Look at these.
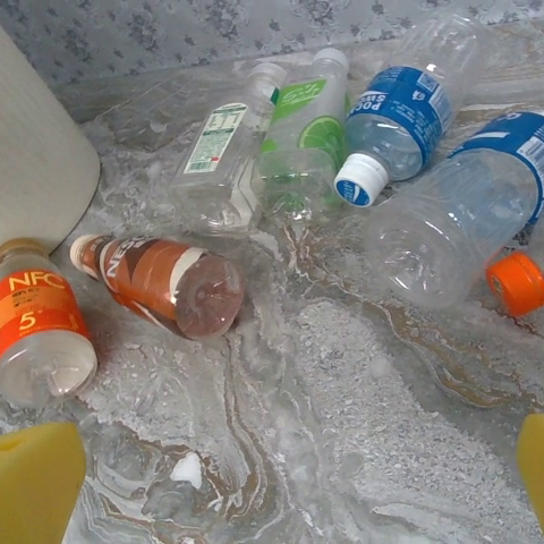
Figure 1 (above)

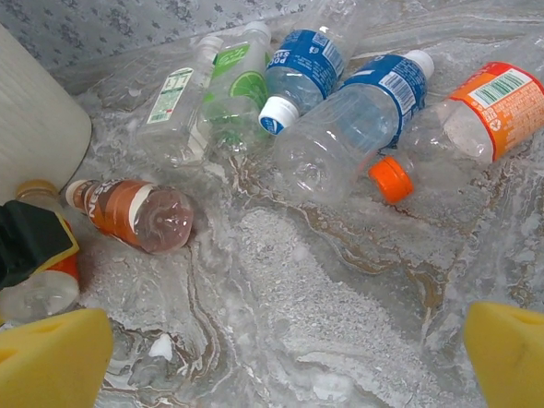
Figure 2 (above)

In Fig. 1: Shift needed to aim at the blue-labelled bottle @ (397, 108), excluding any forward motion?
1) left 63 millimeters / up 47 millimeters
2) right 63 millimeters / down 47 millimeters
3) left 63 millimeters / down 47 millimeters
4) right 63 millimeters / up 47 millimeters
4
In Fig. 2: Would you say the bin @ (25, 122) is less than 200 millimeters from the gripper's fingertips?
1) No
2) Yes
1
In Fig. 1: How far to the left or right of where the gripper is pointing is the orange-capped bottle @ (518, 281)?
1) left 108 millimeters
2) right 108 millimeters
2
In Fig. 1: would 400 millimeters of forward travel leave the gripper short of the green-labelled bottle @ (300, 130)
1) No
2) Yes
1
